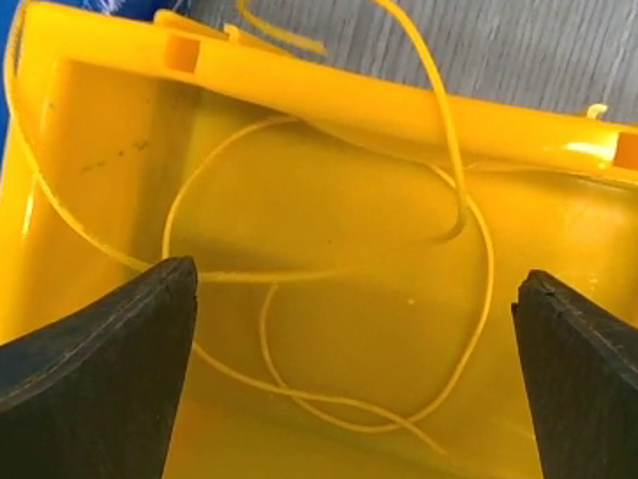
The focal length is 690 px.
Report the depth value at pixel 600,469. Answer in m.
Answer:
0.098 m
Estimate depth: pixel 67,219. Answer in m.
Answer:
0.151 m
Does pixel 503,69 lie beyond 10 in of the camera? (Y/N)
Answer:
N
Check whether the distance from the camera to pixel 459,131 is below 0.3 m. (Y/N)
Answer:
Y
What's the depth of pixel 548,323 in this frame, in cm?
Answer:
12.4 cm
